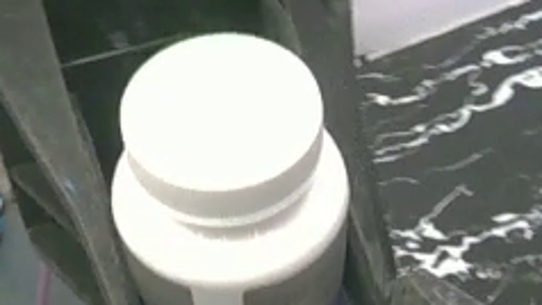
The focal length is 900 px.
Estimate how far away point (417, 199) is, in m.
0.700
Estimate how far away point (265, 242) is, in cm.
17.1
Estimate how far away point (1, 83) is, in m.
0.215
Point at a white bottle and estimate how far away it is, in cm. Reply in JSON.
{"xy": [233, 194], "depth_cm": 16.0}
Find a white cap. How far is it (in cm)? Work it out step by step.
Location: (222, 112)
Edges: (121, 128), (322, 128)
Span in the image = 322 - 121 = 201 px
Actual span ≈ 3.8 cm
Depth = focal length * actual span / span in the image = 900 * 3.8 / 201 = 17.0 cm
